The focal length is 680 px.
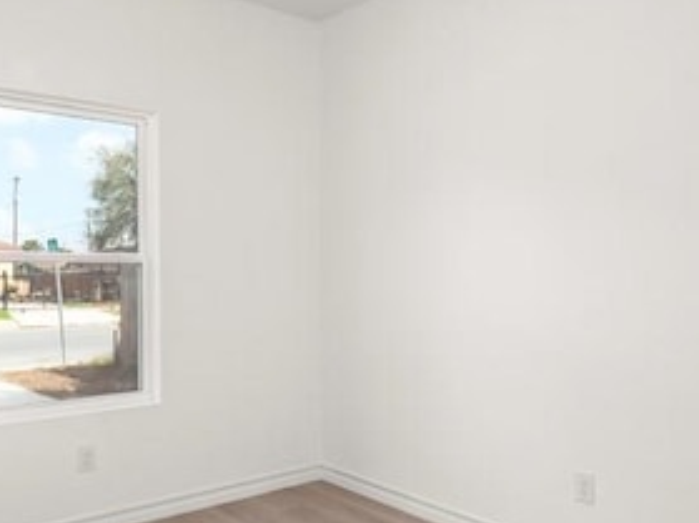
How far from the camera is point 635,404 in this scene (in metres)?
2.81

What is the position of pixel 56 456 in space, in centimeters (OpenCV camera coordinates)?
(-137, 91, 303)

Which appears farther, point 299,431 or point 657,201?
point 299,431

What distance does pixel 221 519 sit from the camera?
11.2ft

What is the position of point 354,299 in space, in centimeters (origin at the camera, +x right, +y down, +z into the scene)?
(0, 21, 397)

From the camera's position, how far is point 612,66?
2901 mm

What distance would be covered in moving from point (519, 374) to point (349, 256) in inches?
49.1

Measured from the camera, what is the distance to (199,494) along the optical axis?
3.55 meters

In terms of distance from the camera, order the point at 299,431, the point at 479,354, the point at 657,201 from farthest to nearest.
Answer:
the point at 299,431 > the point at 479,354 > the point at 657,201

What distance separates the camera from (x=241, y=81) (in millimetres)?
3817

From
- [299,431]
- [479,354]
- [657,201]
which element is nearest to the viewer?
[657,201]

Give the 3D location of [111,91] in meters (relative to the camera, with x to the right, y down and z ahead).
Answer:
(-1.19, -0.84, 3.26)

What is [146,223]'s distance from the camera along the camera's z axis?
11.5ft

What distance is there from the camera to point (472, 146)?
3.39 meters

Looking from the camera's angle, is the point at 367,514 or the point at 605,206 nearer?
the point at 605,206

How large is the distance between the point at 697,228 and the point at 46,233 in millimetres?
2750

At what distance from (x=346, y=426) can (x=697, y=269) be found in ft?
6.79

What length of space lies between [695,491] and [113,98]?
117 inches

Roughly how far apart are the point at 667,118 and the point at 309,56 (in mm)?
2145

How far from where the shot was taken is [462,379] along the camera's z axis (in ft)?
11.1

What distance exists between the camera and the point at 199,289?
3608 millimetres

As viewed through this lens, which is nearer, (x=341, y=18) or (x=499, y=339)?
(x=499, y=339)

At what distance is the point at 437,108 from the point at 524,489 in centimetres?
185
